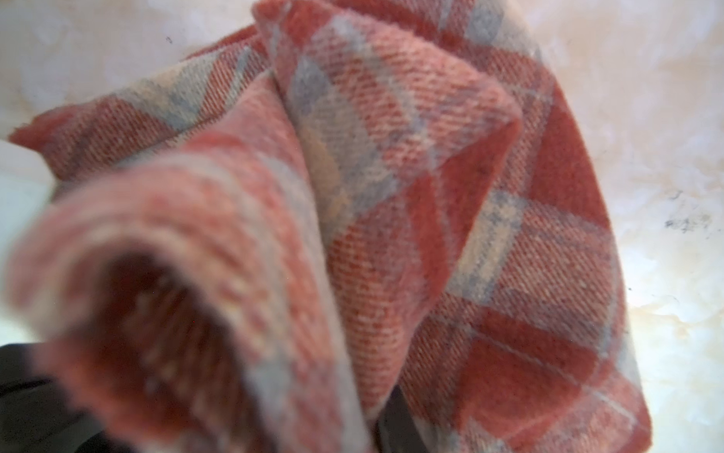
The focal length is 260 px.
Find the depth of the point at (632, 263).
approx. 15.5 cm
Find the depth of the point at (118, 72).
approx. 12.8 cm
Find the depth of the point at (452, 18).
approx. 7.6 cm
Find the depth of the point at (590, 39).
approx. 13.6 cm
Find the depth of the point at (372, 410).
approx. 6.5 cm
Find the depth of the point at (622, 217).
approx. 15.1 cm
